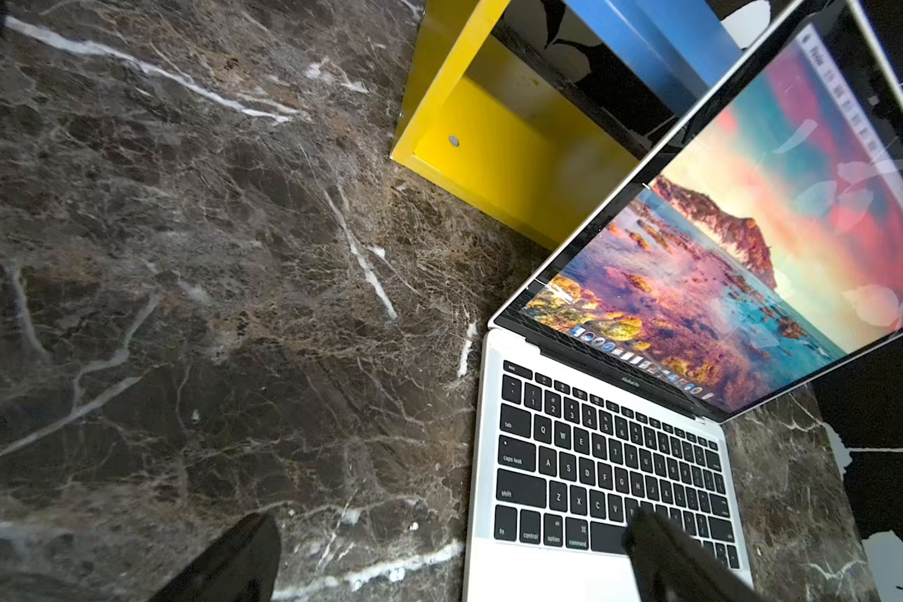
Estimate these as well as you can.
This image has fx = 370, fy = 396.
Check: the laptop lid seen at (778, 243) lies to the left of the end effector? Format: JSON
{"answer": false}
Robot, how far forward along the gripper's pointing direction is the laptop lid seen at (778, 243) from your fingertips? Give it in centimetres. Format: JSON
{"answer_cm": 14.9}
